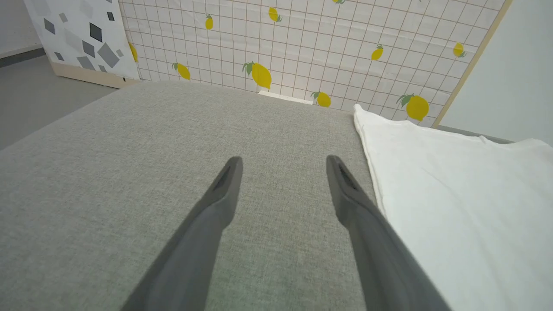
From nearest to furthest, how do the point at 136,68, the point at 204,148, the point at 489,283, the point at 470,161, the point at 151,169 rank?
the point at 489,283 < the point at 151,169 < the point at 204,148 < the point at 470,161 < the point at 136,68

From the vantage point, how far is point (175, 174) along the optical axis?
0.629 ft

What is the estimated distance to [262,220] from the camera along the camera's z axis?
16.1 centimetres

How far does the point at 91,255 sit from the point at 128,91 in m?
0.28

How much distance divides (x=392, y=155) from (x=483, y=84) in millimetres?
970

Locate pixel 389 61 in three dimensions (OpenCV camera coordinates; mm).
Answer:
(385, -293, 707)

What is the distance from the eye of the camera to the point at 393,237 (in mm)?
73

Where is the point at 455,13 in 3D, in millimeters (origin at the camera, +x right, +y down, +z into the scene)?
(527, -394, 591)

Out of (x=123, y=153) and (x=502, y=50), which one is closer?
(x=123, y=153)

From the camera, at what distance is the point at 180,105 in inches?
11.73

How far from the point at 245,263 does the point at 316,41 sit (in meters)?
0.75

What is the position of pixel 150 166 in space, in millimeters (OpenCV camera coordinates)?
(-117, 17, 198)

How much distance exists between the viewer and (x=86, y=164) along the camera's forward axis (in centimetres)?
19.3

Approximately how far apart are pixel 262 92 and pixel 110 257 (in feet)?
2.62

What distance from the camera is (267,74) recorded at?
0.84m

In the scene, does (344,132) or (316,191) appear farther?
(344,132)

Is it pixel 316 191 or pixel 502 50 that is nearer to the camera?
pixel 316 191

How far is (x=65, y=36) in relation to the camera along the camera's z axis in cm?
92.5

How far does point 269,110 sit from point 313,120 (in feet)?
0.21

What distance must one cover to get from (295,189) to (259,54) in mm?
726

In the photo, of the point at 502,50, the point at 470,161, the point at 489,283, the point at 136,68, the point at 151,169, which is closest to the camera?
the point at 489,283

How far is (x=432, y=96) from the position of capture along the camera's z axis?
737mm

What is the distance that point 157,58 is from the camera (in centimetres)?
90.3
